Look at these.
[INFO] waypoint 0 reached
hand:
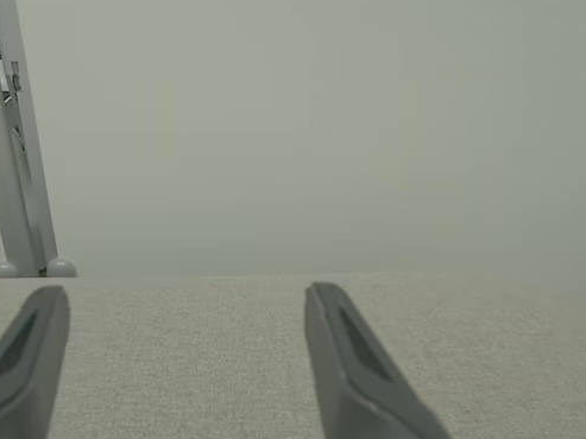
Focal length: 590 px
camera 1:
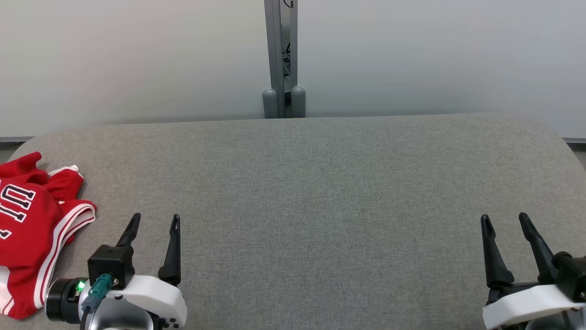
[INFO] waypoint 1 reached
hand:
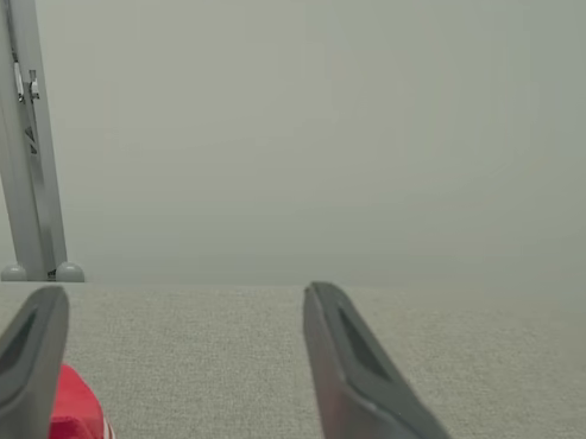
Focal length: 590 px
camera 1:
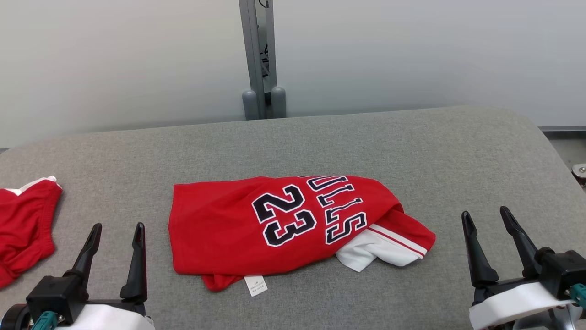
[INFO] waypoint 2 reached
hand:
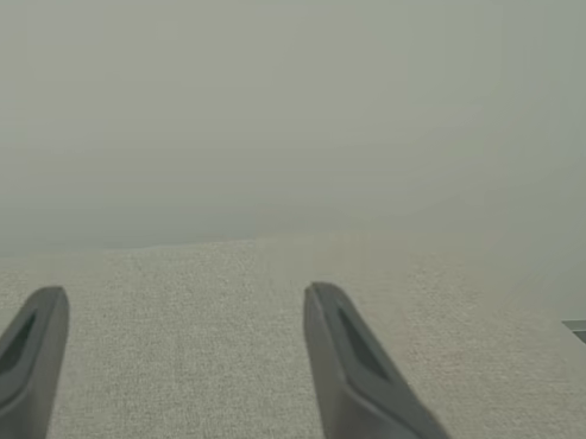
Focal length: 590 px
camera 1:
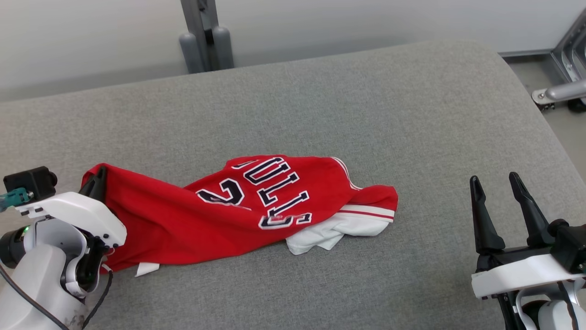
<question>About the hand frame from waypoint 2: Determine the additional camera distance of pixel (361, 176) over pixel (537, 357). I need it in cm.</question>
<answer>36.8</answer>
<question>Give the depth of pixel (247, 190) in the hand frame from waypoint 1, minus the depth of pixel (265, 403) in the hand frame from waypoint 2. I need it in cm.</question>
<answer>42.5</answer>
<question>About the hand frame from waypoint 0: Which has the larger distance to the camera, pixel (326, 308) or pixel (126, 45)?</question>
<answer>pixel (126, 45)</answer>
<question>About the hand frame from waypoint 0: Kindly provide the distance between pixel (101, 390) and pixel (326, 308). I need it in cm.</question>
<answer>26.5</answer>
